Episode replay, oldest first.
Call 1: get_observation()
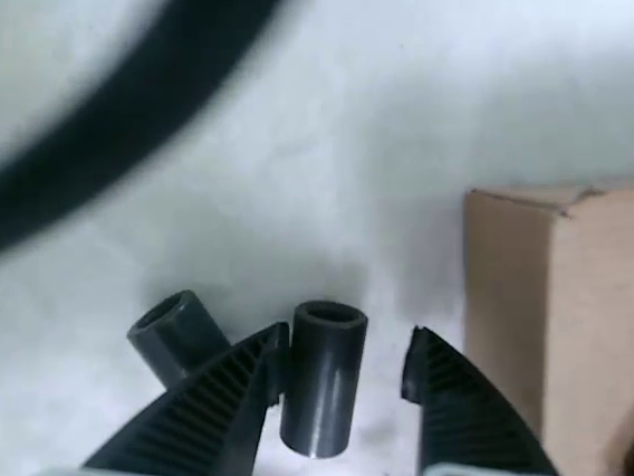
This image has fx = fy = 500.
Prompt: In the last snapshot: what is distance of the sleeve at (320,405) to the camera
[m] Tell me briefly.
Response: Maybe 0.120 m.

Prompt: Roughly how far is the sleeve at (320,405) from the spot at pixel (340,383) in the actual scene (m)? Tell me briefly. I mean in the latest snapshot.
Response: roughly 0.008 m

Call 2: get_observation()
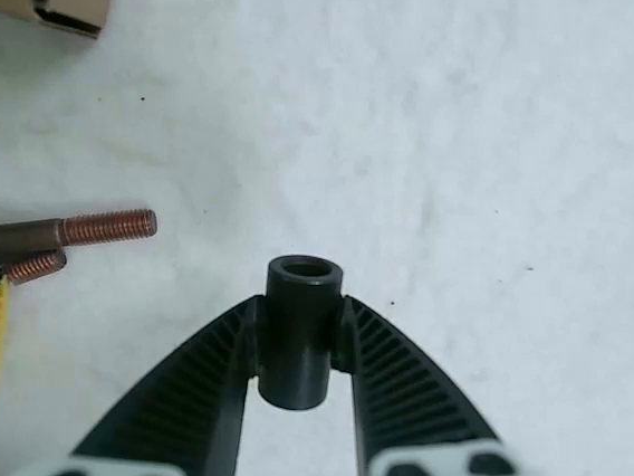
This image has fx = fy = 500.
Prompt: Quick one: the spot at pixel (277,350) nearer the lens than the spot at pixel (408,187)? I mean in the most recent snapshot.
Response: yes

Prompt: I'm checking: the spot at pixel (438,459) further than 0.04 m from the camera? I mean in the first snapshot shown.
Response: yes

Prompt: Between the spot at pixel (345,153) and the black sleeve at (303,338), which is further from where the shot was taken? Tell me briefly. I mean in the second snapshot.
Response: The spot at pixel (345,153) is more distant.

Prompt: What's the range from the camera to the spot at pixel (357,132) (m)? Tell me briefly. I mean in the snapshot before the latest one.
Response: Looks like 0.121 m.

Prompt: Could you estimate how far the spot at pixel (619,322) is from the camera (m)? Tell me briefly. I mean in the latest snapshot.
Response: Estimated at 0.181 m.

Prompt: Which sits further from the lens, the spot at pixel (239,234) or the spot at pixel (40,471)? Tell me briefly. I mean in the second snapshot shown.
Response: The spot at pixel (239,234) is deeper.

